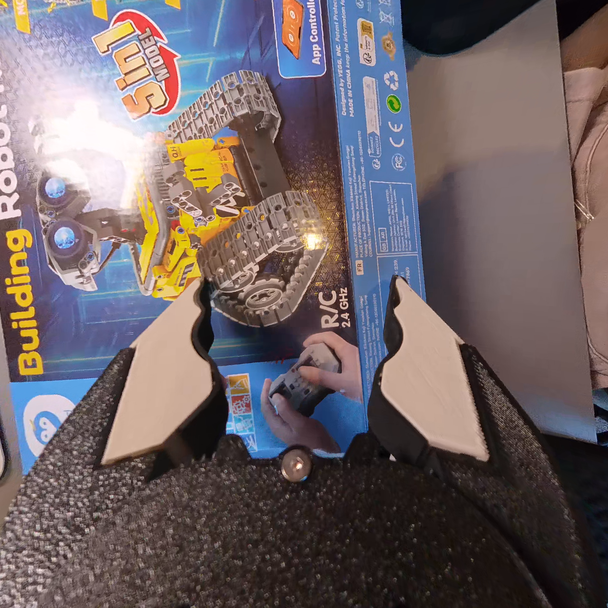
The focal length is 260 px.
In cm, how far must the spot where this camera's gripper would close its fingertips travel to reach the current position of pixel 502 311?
18.5

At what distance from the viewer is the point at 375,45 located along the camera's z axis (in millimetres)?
149

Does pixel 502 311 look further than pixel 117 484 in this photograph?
Yes

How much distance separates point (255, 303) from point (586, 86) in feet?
1.025

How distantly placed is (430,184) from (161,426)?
24.5 cm

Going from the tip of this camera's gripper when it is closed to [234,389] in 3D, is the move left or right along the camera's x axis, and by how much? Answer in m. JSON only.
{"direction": "left", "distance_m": 0.041}

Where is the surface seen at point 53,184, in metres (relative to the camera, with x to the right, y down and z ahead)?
(-0.144, -0.069, 0.147)

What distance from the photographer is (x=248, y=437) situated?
0.153 m

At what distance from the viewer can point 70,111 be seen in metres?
0.144

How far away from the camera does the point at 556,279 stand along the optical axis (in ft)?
0.716

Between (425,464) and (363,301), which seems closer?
(425,464)

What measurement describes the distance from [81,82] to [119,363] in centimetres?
17.0

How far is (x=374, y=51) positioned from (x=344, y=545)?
8.60 inches

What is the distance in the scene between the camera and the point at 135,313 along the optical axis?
14.8cm

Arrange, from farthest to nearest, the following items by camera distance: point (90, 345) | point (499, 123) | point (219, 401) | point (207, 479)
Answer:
point (499, 123), point (90, 345), point (219, 401), point (207, 479)

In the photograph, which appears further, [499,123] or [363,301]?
[499,123]

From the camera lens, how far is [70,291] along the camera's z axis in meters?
0.149

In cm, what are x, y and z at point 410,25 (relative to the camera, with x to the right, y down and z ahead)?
(8.2, -21.4, 19.6)

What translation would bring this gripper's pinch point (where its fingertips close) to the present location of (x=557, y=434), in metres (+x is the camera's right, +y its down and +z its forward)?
(0.225, 0.130, 0.074)

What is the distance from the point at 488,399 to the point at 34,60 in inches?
10.65

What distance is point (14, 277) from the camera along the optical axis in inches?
5.85

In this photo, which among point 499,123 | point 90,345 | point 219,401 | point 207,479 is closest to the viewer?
point 207,479

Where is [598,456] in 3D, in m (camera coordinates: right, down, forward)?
(0.244, 0.127, 0.212)

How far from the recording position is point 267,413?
151 millimetres

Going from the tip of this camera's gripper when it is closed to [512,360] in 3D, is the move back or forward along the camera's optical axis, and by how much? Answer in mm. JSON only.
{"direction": "forward", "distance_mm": 70}

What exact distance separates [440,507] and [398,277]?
10.3 centimetres

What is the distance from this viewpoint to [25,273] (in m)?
0.149
